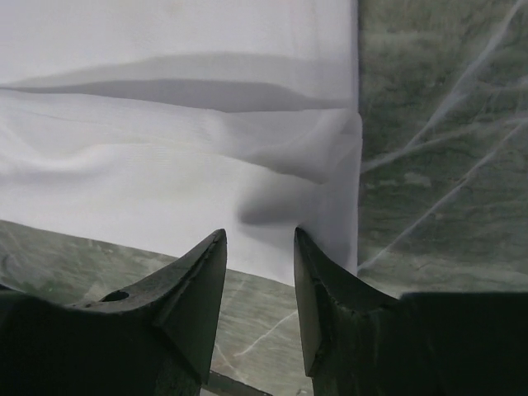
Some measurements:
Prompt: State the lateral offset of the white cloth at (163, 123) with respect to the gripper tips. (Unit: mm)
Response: Left by 36 mm.

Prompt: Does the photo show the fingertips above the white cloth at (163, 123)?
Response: No.

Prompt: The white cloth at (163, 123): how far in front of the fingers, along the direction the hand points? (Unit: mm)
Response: 19 mm.

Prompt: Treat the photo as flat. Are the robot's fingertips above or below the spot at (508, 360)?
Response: Above.

